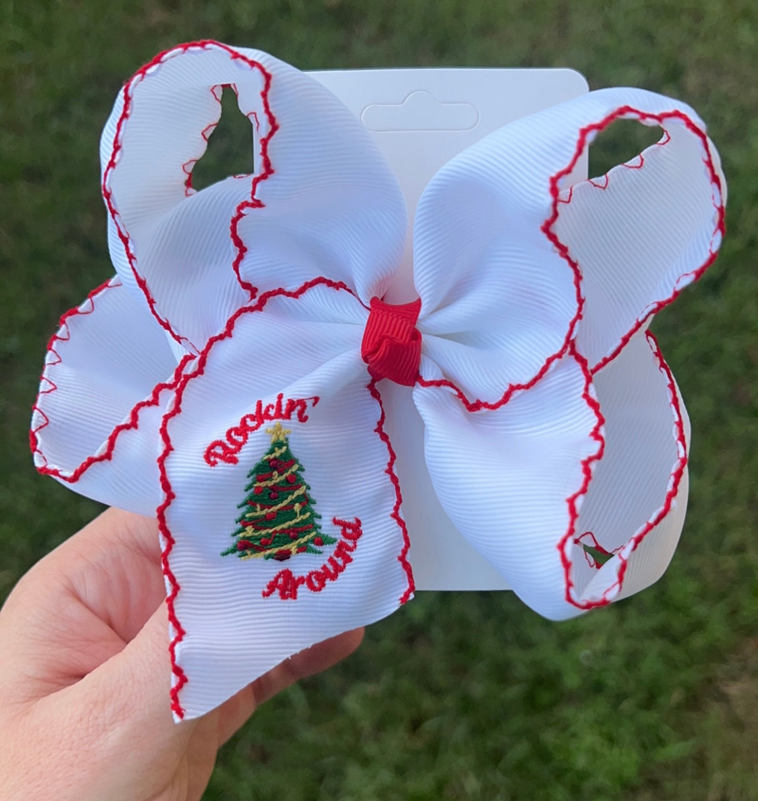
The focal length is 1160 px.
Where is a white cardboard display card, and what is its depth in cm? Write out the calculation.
Pixel: (417, 156)
Opposite edges: (429, 589), (442, 68)
Apparent size = sqrt((442 - 429)^2 + (589 - 68)^2) = 521 px
Actual size ≈ 12.0 cm
Depth = focal length * actual size / apparent size = 1160 * 12.0 / 521 = 26.7 cm
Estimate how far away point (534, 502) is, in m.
0.22
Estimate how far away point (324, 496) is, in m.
0.24
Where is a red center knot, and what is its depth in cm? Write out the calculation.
Pixel: (392, 341)
Opposite edges: (390, 304), (396, 383)
Apparent size = sqrt((396 - 390)^2 + (383 - 304)^2) = 79 px
Actual size ≈ 1.6 cm
Depth = focal length * actual size / apparent size = 1160 * 1.6 / 79 = 23.5 cm
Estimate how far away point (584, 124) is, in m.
0.20
